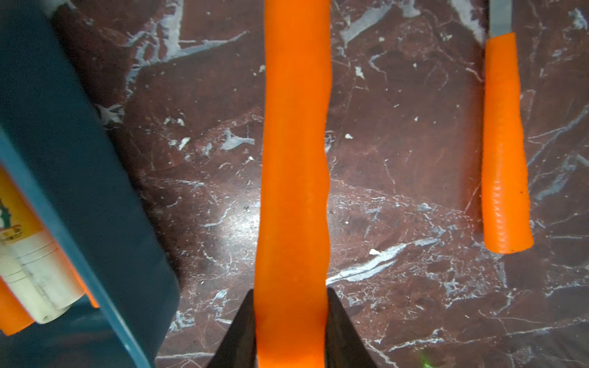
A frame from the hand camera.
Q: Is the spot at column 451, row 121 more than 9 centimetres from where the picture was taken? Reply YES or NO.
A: YES.
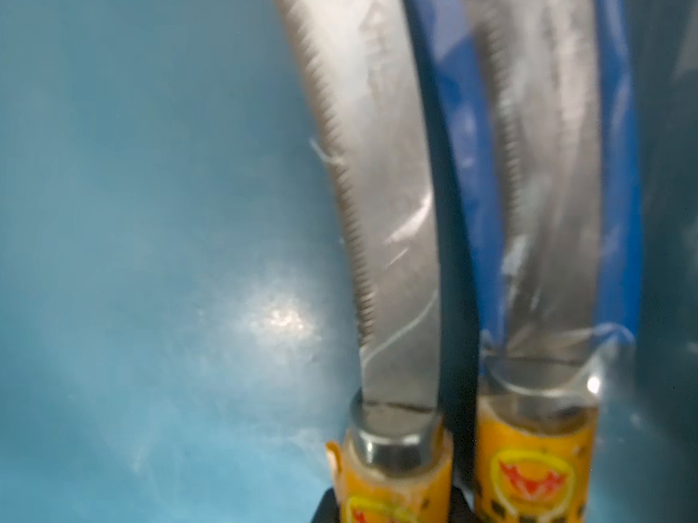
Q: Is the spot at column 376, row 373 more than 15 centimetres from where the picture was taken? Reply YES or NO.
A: NO.
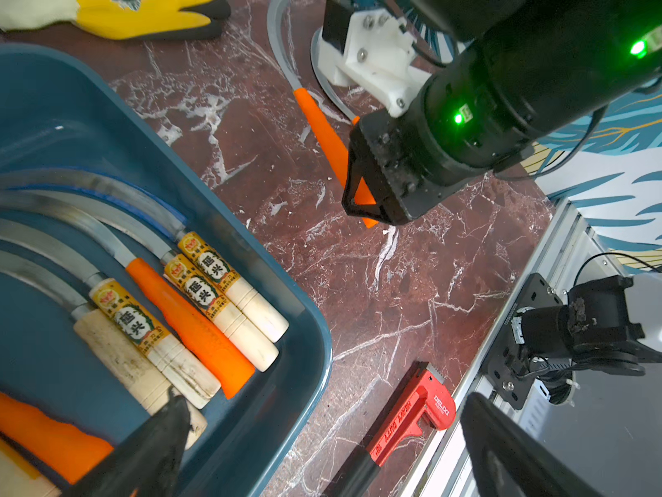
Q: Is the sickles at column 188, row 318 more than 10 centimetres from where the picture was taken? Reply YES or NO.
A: YES.
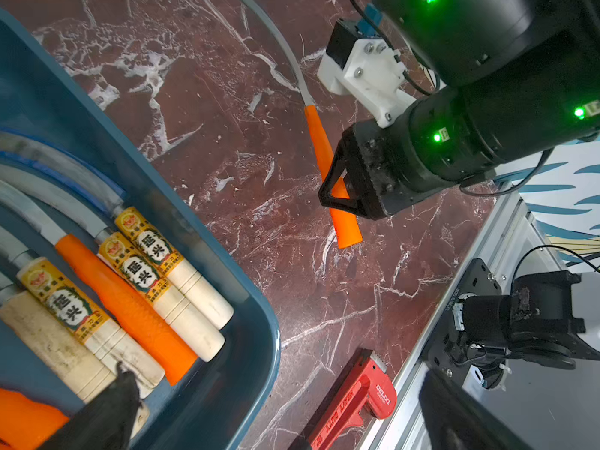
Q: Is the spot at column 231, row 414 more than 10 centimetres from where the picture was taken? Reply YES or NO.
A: YES.
